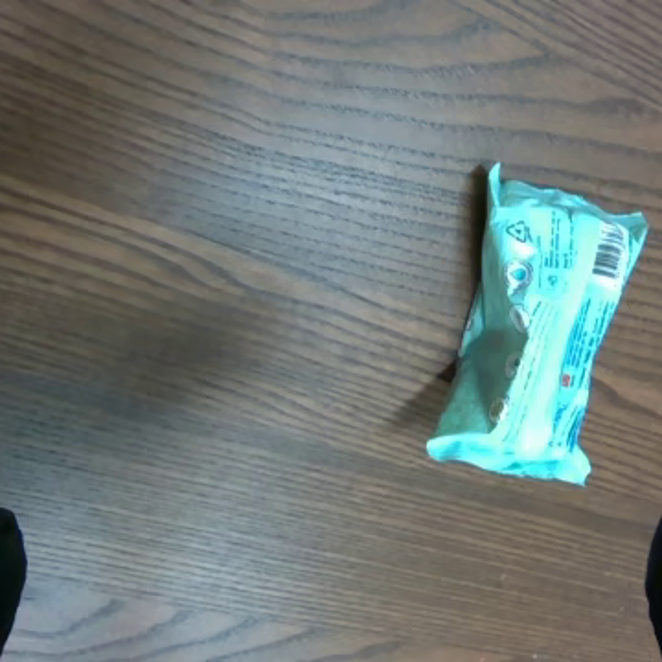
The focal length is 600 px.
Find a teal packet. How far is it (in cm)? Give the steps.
Pixel: (563, 249)
Edges: (505, 473), (569, 196)
Apparent span = sqrt((569 - 505)**2 + (473 - 196)**2) = 284 px
Physical span ~ 12.2 cm
Depth = focal length * physical span / apparent span = 600 * 12.2 / 284 = 25.8 cm
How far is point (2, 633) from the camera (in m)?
0.089
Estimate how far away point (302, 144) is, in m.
0.236
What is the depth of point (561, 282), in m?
0.239
